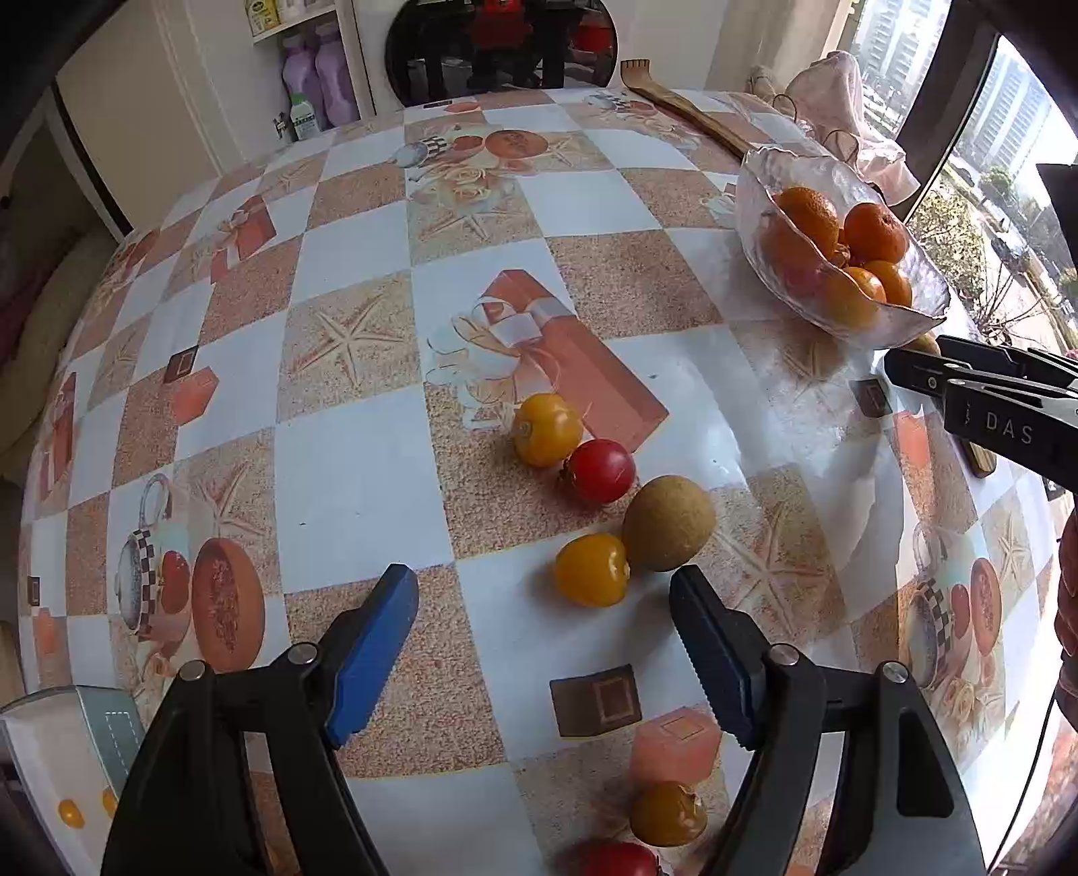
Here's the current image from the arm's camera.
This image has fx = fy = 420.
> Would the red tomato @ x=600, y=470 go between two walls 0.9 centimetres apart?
No.
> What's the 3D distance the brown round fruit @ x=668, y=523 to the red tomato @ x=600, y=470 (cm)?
2.5
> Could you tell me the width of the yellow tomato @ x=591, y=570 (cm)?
2.1
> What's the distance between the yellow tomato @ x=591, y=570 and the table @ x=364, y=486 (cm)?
8.0
